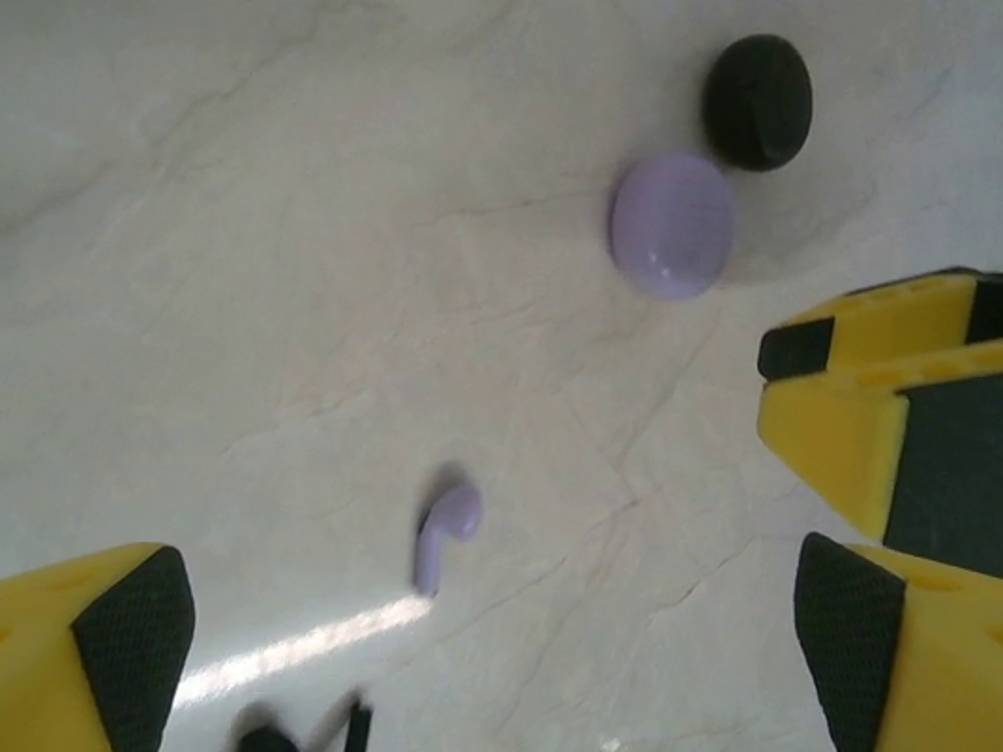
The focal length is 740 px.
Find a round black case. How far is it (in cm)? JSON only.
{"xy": [762, 102], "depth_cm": 25.8}
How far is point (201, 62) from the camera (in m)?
0.165
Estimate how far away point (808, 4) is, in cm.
30.4
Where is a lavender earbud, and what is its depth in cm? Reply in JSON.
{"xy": [458, 511], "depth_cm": 20.9}
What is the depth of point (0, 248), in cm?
14.5
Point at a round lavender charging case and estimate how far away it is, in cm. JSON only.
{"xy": [670, 224], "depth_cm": 24.3}
